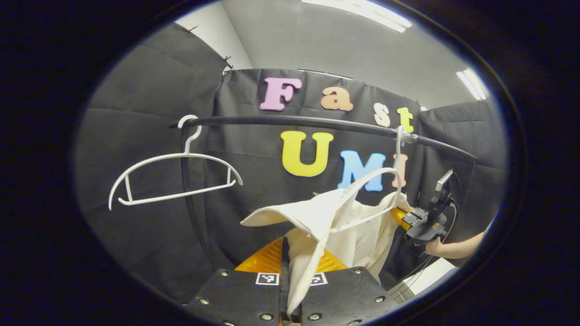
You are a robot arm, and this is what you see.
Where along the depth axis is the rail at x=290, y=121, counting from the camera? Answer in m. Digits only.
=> 0.241
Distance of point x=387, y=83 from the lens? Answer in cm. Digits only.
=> 181.1
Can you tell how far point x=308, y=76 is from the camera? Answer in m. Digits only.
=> 1.006
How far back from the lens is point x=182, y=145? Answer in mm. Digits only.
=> 263
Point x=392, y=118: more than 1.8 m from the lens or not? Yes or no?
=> no
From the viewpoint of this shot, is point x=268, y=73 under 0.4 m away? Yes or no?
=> no
